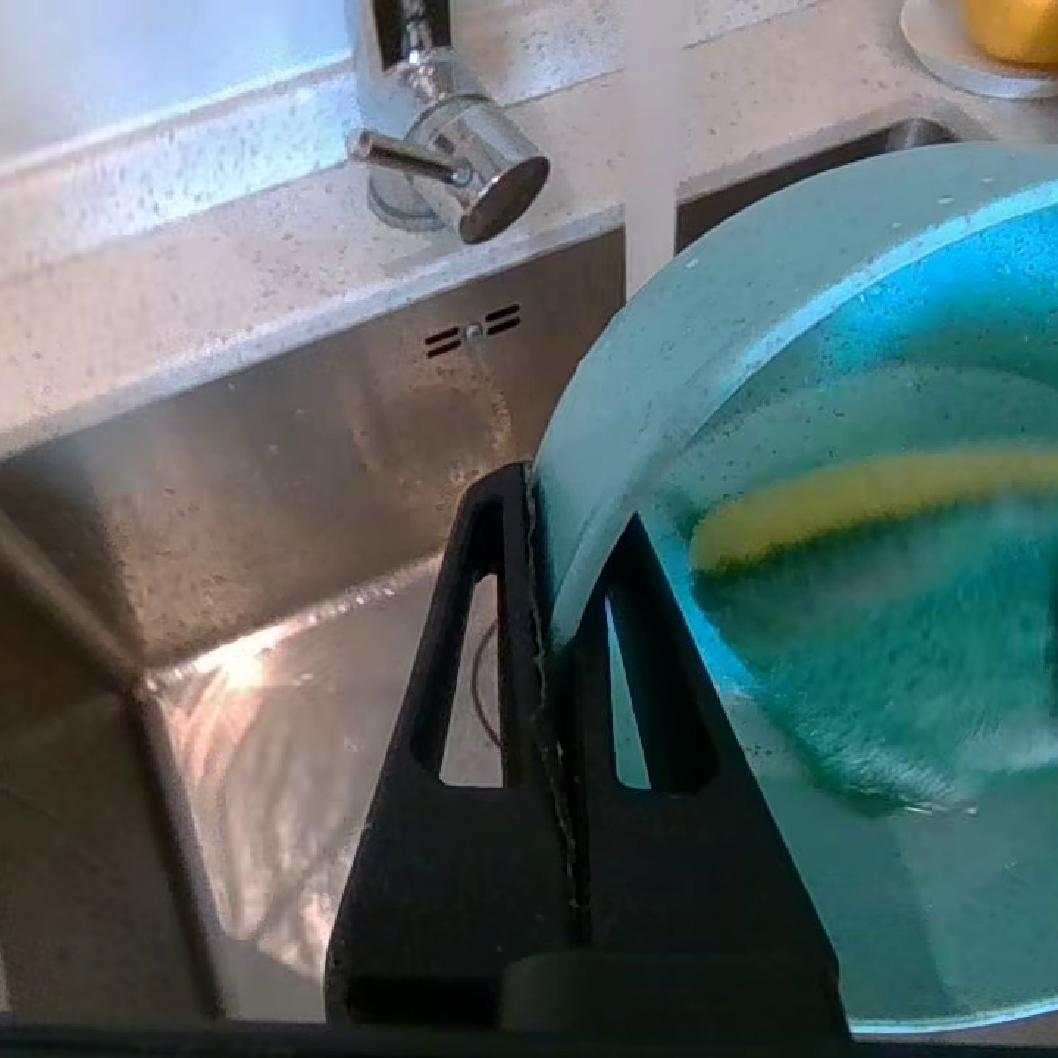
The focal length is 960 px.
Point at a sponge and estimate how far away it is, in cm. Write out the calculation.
Position in the image: (983, 604)
Edge pixels: (1030, 448), (1043, 766)
Apparent size = sqrt((1043 - 1030)^2 + (766 - 448)^2) = 318 px
Physical size ≈ 5.0 cm
Depth = focal length * physical size / apparent size = 960 * 5.0 / 318 = 15.1 cm
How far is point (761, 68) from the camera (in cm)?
51.5
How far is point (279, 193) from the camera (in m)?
0.47
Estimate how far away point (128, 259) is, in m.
0.45
